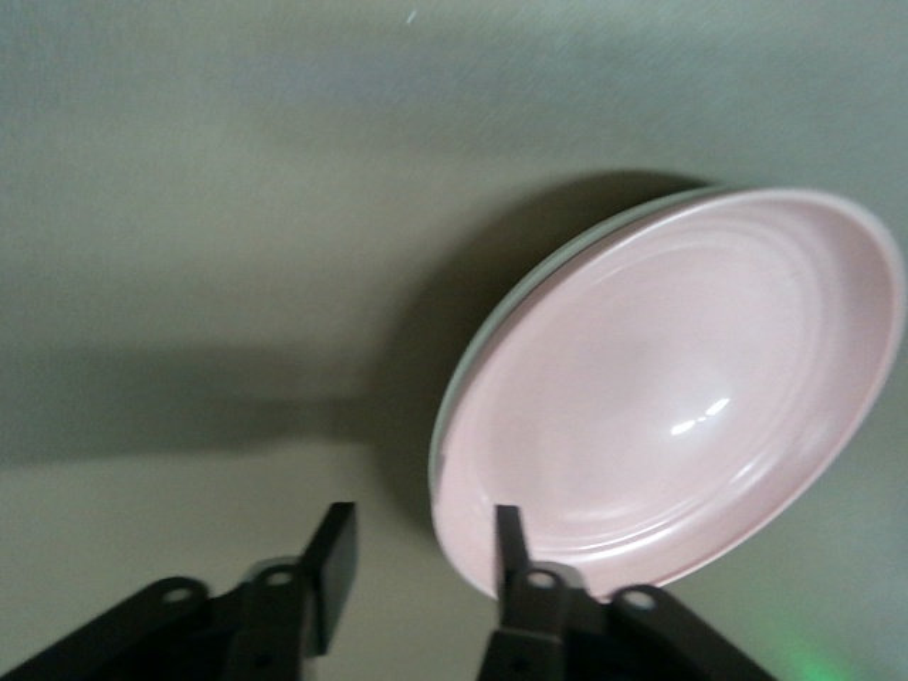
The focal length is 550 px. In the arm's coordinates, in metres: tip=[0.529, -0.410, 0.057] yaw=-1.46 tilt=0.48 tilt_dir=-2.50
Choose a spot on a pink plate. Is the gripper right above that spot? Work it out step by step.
Pink plate: at (678, 369)
Spot straight below the gripper: (391, 434)
Error right in the picture ≈ 0.114 m
Error up in the picture ≈ 0.020 m
Picture right, in the arm's axes = (cos(yaw), sin(yaw)) = (cos(-1.46), sin(-1.46)) = (0.111, -0.994)
Picture up, in the arm's axes = (-sin(yaw), cos(yaw)) = (0.994, 0.111)
Move = error right · picture right + error up · picture up = 0.114 · (0.111, -0.994) + 0.020 · (0.994, 0.111) = (0.033, -0.111) m
Goal = tip + move = (0.529, -0.410) + (0.033, -0.111) = (0.562, -0.521) m
Length of the move = √(0.033² + (-0.111)²) = 0.116 m
Lined up (within 0.02 m)? 0.116 ≥ 0.02, so no
